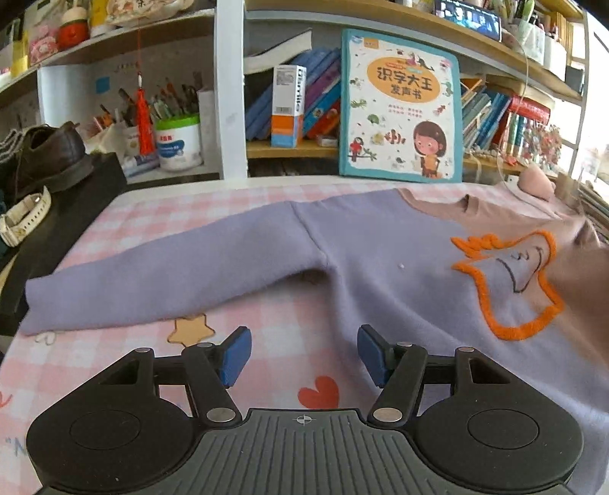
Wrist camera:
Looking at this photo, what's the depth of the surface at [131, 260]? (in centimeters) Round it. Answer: 23
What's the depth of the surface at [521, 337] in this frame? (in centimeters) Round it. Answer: 17
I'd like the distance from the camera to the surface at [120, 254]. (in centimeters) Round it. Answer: 25
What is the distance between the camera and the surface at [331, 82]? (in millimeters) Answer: 447
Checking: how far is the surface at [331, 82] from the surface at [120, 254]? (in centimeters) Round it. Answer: 45
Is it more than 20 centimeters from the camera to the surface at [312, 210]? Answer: Yes.
